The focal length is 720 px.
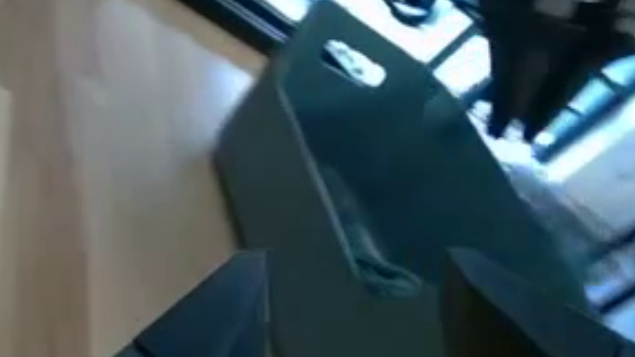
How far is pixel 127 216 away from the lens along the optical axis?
0.383 m

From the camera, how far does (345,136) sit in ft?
1.861

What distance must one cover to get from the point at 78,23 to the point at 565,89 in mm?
307

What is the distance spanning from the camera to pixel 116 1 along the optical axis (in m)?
0.529

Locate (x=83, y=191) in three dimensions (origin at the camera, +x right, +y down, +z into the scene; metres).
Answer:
(-0.121, 0.007, 0.369)

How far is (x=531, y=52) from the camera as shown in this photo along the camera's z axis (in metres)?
0.357

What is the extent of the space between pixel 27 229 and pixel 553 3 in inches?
10.45

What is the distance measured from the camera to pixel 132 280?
0.355 m

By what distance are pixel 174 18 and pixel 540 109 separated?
0.321 meters

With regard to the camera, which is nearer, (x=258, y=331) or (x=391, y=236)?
(x=258, y=331)

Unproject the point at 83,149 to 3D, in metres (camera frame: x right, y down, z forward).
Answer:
(-0.129, -0.016, 0.391)

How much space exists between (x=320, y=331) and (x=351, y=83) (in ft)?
0.734

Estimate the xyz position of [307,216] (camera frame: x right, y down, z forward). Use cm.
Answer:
(-0.6, 2.0, 39.5)

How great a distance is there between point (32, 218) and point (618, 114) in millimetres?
5032

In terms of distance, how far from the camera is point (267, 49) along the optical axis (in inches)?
26.20

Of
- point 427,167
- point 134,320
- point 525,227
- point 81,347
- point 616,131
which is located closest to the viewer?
point 81,347

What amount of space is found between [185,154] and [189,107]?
5.3 cm

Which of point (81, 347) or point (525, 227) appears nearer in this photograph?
point (81, 347)

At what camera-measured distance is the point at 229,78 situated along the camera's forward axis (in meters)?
0.584

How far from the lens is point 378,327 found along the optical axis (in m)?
0.343

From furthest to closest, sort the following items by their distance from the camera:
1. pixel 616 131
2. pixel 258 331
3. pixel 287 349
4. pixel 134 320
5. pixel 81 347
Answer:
pixel 616 131 → pixel 287 349 → pixel 134 320 → pixel 81 347 → pixel 258 331

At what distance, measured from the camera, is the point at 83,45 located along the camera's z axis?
454 mm
